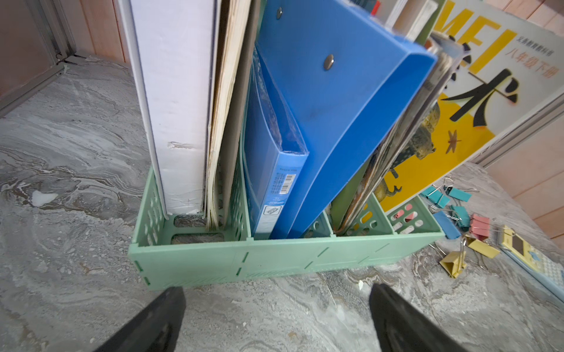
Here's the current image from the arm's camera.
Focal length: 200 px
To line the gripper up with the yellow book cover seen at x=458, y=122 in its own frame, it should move 19.9 cm right and 4.4 cm up.
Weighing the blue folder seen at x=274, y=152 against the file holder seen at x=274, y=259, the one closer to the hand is the blue folder.
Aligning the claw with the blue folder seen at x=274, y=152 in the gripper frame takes 0.2 cm left and 4.8 cm up.
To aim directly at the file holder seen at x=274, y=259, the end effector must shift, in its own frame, down.
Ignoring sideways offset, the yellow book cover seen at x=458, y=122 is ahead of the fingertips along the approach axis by 15.8 cm.
